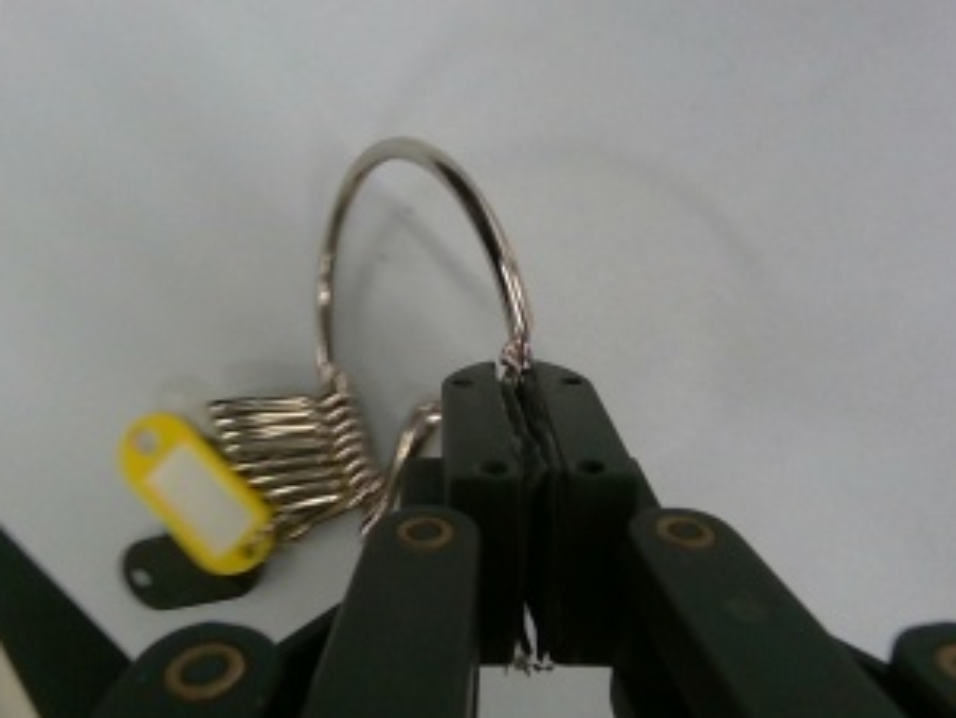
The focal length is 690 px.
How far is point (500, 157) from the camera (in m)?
0.164
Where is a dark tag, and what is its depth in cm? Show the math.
Position in the image: (163, 576)
Endpoints: (125, 559), (233, 599)
Size in pixels = √((233 − 125)² + (599 − 559)²) = 115 px
Actual size ≈ 3.4 cm
Depth = focal length × actual size ÷ size in pixels = 690 × 3.4 ÷ 115 = 20.4 cm
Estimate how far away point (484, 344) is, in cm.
17.4
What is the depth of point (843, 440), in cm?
16.6
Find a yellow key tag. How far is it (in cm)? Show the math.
Position in the image: (192, 490)
Endpoints: (131, 427), (258, 560)
Size in pixels = √((258 − 131)² + (560 − 427)²) = 184 px
Actual size ≈ 5.0 cm
Depth = focal length × actual size ÷ size in pixels = 690 × 5.0 ÷ 184 = 18.8 cm
